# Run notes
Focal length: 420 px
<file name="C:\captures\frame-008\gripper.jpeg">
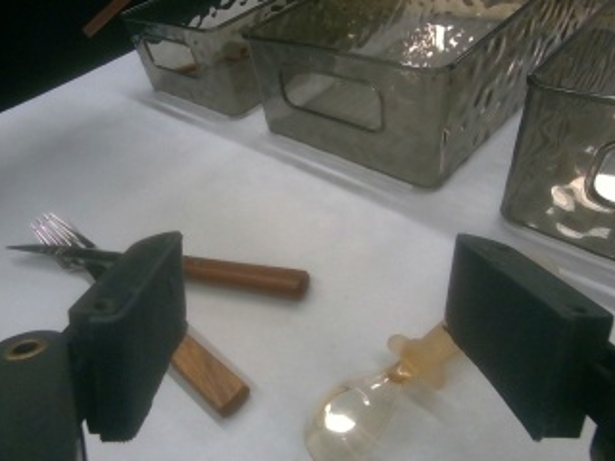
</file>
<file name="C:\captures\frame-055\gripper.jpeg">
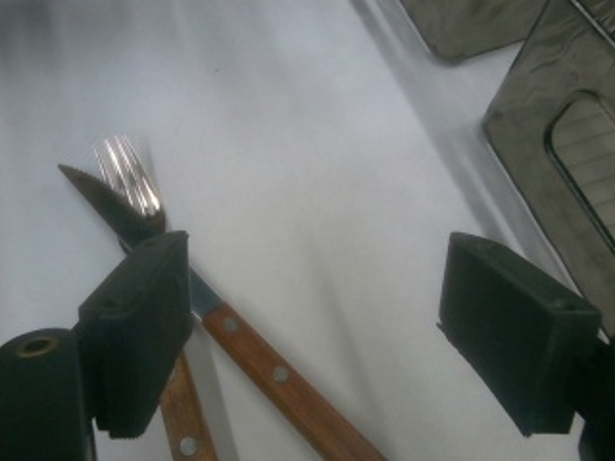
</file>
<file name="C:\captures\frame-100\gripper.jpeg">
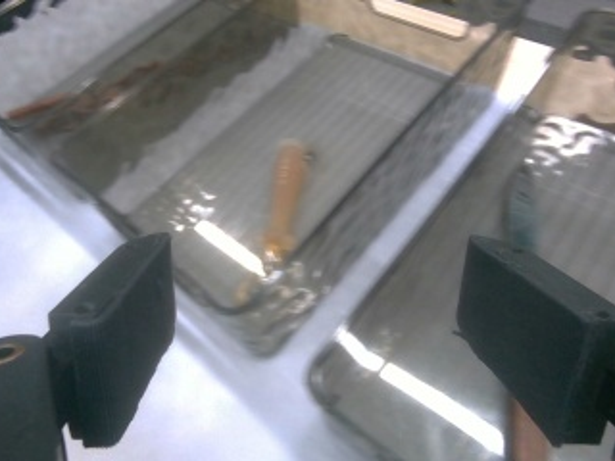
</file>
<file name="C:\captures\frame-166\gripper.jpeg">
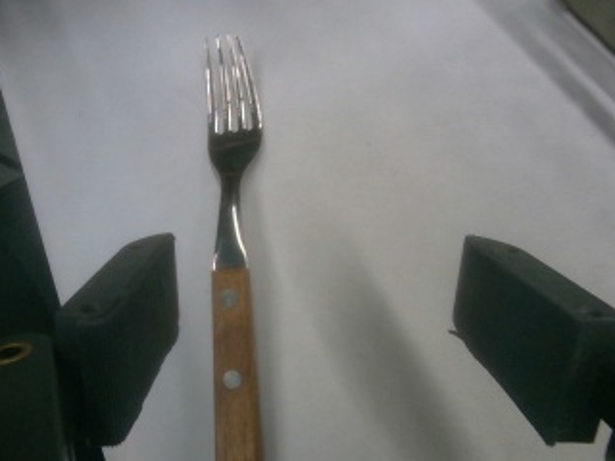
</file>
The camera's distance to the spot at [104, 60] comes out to 20.1 cm.
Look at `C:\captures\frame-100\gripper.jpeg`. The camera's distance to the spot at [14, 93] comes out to 35.4 cm.
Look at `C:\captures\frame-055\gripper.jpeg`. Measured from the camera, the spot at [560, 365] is 7.0 cm away.
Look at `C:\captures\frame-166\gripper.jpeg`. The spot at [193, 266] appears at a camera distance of 16.5 cm.
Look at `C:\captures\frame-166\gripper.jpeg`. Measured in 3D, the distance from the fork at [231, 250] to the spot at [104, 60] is 12.7 cm.
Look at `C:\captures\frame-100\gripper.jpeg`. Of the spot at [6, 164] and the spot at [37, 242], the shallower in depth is the spot at [37, 242].
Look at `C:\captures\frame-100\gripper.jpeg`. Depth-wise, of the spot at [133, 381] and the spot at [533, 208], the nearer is the spot at [133, 381].
